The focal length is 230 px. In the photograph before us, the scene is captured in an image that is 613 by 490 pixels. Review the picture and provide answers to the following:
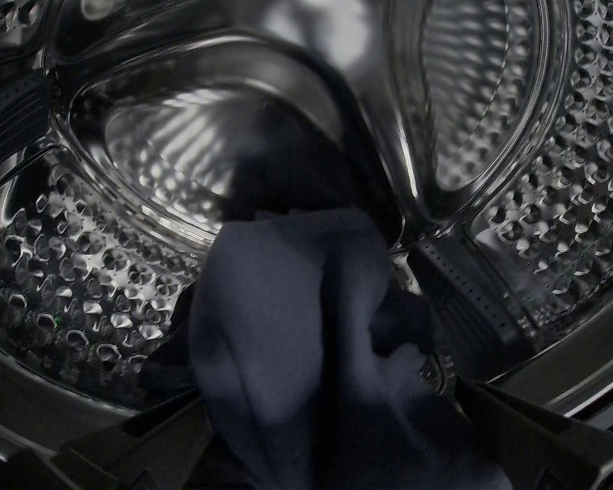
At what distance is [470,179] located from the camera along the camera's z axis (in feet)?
0.757

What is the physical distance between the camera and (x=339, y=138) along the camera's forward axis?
18.5cm

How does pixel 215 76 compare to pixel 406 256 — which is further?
pixel 406 256

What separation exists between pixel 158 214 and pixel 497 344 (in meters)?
0.327

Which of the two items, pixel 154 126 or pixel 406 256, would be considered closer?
pixel 154 126

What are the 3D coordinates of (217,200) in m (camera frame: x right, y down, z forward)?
(-0.096, -0.048, 0.243)

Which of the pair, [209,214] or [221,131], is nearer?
[221,131]

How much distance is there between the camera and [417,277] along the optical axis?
22.7 cm

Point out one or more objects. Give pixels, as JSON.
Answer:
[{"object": "dark blue garment", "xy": [315, 343]}]

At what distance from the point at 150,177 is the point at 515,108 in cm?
40.3

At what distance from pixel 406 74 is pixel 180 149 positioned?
0.203m

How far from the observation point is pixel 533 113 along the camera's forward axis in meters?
0.163

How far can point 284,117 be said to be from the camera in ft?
0.587

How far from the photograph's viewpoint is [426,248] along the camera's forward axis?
21.2cm

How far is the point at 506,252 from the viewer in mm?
182

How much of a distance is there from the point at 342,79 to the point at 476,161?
194 millimetres

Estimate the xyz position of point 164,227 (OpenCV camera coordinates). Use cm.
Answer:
(-15.2, -2.1, 23.1)

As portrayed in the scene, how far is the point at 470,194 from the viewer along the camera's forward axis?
0.234 m
